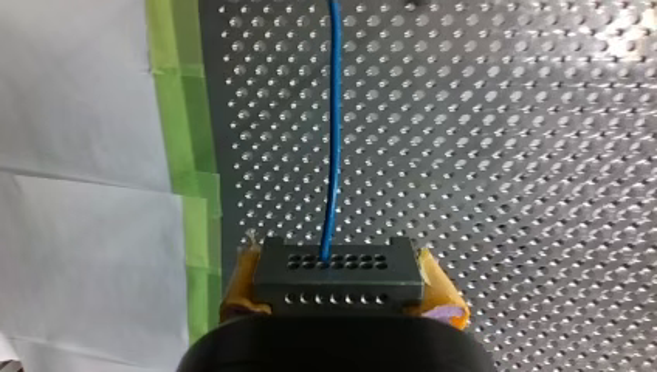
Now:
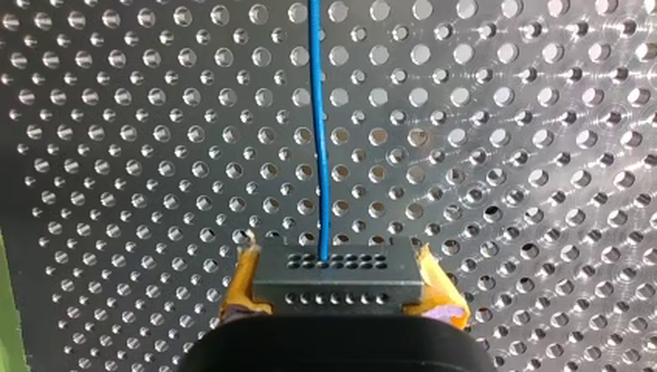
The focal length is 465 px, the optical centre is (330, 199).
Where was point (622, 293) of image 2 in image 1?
[589, 313]
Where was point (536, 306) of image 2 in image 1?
[541, 319]
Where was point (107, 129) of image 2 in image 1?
[297, 214]
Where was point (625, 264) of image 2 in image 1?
[591, 298]
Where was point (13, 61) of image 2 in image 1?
[244, 176]
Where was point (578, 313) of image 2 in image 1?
[565, 324]
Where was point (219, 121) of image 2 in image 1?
[364, 213]
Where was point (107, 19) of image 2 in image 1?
[306, 158]
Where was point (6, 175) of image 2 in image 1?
[229, 236]
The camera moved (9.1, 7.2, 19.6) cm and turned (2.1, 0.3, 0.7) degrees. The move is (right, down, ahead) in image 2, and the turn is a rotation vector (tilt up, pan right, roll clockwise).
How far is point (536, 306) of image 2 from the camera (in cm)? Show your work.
Match in image 1: (541, 319)
Lens distortion: small
With the camera's turn undone = (541, 319) rotated by (-2.1, -0.3, -0.7) degrees = (542, 334)
Disparity in y = 334 − 306 = 28 px
Pixels from centre = 334 − 199 = 135 px
Depth = (focal length × move down − pixels from centre × move ahead) ÷ disparity = (465 × 7.2 − 135 × 19.6) ÷ 28 = (3348 − 2646) ÷ 28 = 702 ÷ 28 = 25.1 cm
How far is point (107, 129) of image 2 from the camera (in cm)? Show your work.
Match in image 1: (297, 214)
Lens distortion: small
With the camera's turn undone = (297, 214) rotated by (-2.1, -0.3, -0.7) degrees = (295, 232)
Disparity in x = 295 − 107 = 188 px
Pixels from centre = 295 − 330 = -35 px
Depth = (focal length × move right − pixels from centre × move ahead) ÷ disparity = (465 × 9.1 − (-35) × 19.6) ÷ 188 = (4231.5 − (-686)) ÷ 188 = 4917.5 ÷ 188 = 26.2 cm
